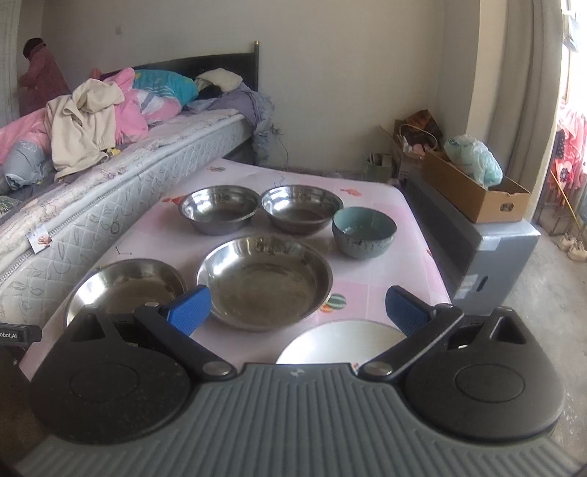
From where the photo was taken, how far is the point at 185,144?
1045 mm

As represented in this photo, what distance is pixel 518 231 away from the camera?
684mm

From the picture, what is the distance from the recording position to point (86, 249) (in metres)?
0.585

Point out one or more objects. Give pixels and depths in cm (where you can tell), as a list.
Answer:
- pink table (367,290): 40.4 cm
- grey cabinet (488,250): 70.2 cm
- teal bowl (363,231)
- person (37,73)
- cardboard box (473,191): 77.1 cm
- white plate (341,343): 31.7 cm

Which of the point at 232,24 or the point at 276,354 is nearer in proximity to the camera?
the point at 276,354

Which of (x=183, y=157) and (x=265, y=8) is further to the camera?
(x=265, y=8)

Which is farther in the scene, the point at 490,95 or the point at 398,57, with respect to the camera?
the point at 398,57

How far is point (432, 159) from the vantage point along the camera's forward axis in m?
1.014

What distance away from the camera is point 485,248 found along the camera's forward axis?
701mm

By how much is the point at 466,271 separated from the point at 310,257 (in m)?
0.637

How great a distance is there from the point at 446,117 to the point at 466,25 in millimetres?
642

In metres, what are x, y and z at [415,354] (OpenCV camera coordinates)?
(0.030, 0.034, 0.060)

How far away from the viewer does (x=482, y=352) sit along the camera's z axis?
0.174 ft

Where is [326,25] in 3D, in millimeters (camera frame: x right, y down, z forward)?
(202, -1371, 1542)

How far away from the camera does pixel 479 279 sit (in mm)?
765

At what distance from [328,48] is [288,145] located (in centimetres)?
80.3

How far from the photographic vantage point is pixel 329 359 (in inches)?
11.69

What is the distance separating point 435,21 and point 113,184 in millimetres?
2083
